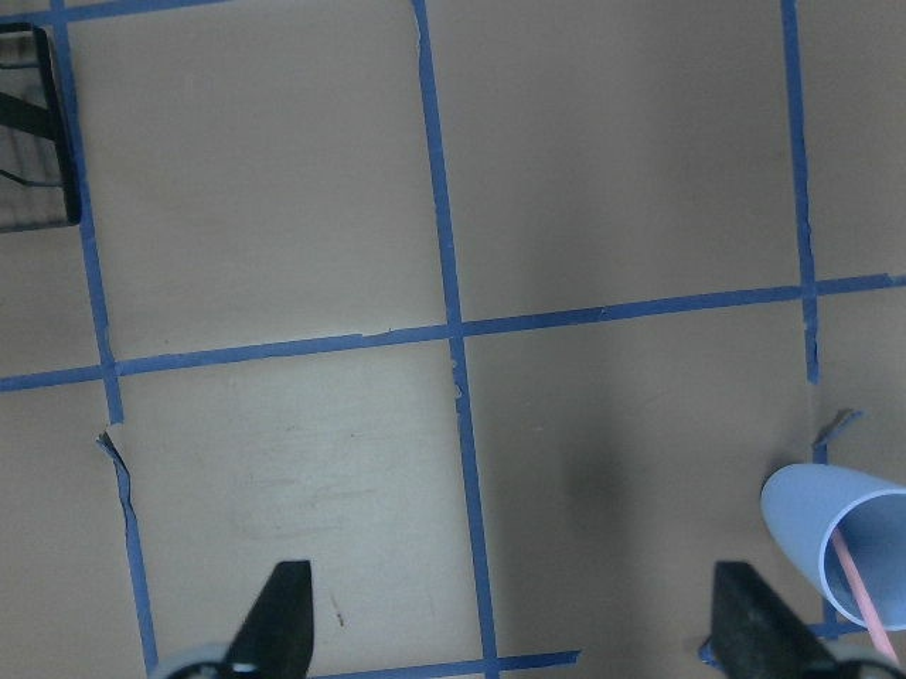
Query: Along the line the hand is pointing, how far ahead of the fingertips does the pale-pink chopstick at (867,607) lie?
Result: 0.188 m
Query: What's the image-vertical offset of the pale-pink chopstick at (867,607) from the gripper's line in the wrist camera?
Result: 0.110 m down
Query: Which way, and how far, should the hand shift sideways to be centered on the pale-pink chopstick at (867,607)?
Result: 0.211 m right
